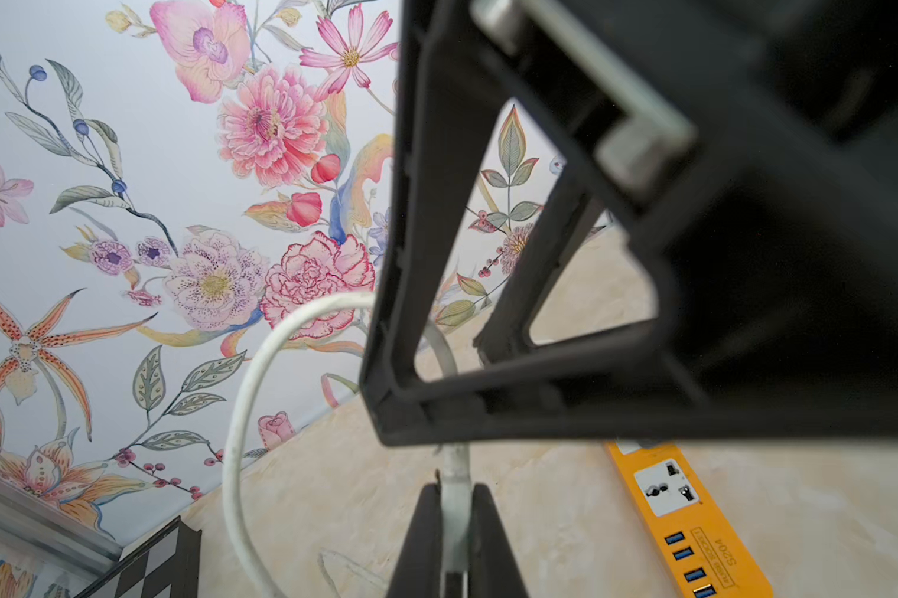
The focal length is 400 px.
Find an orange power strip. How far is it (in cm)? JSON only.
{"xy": [725, 591], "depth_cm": 24.4}
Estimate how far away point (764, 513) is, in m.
0.290
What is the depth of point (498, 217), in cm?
59.2
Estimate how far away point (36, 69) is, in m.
0.365
